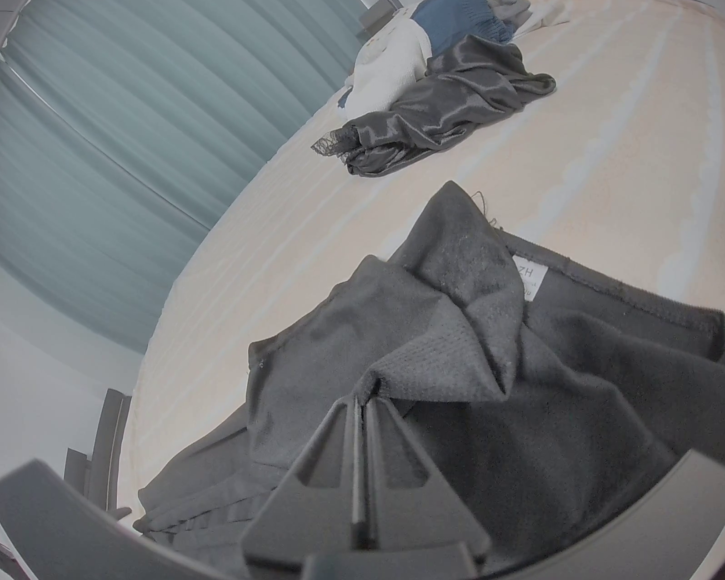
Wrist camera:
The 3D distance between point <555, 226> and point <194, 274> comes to 102 cm.
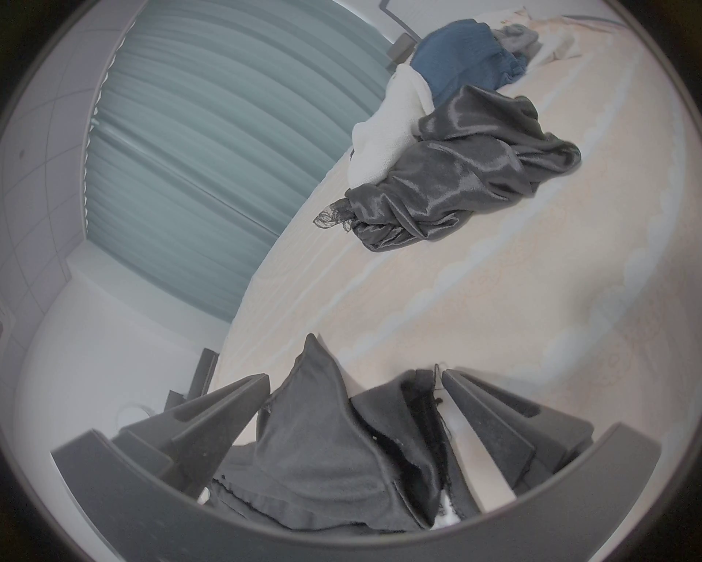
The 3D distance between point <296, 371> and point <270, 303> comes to 35 cm.
